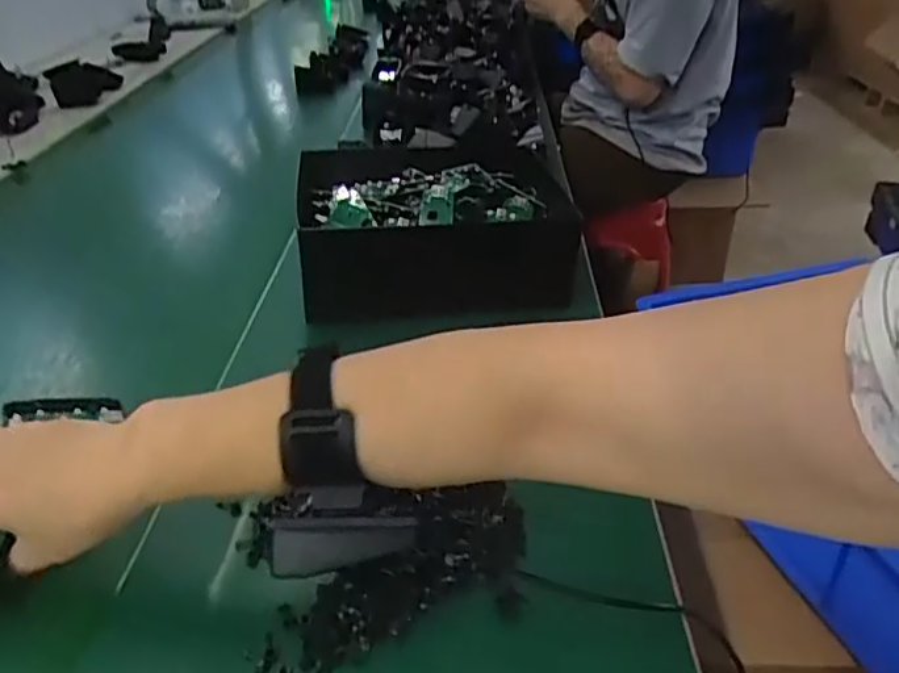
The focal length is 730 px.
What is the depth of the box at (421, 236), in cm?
69.0
